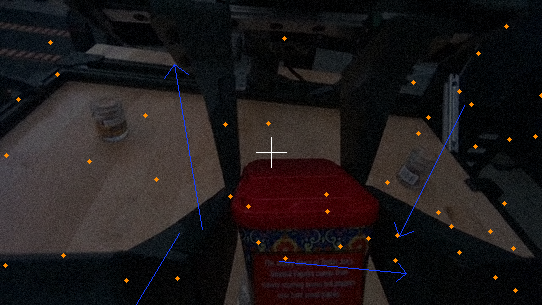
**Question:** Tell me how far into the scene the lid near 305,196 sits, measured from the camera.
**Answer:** I'd say 0.083 m.

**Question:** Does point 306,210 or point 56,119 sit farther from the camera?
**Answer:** I'd go with point 56,119.

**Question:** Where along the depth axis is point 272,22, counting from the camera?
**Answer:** Maybe 0.123 m.

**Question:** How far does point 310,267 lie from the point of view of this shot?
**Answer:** It's about 0.081 m away.

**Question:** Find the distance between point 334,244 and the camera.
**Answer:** Around 0.081 m.

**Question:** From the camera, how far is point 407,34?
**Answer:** I'd say 0.104 m.

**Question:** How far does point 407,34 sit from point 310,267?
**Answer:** Around 0.092 m.

